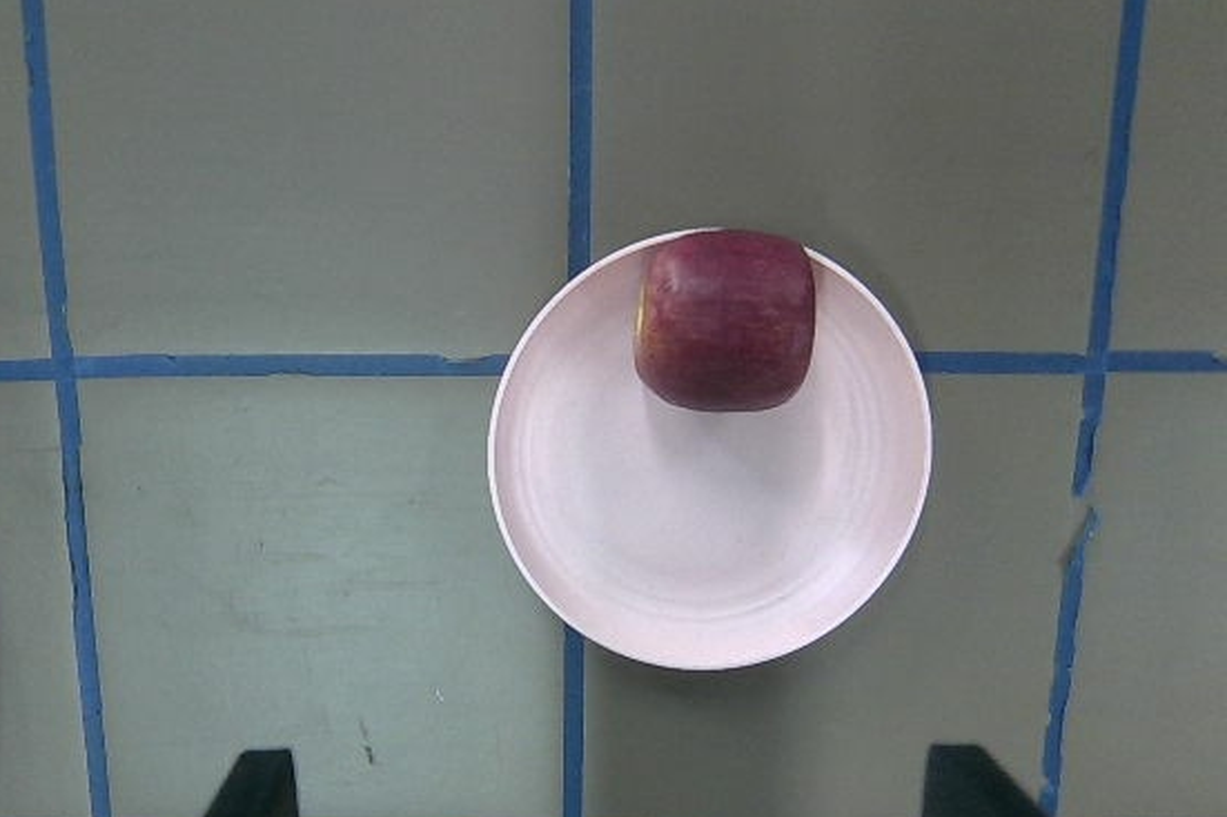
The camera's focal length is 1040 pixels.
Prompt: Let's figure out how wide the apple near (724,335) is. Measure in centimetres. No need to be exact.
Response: 7 centimetres

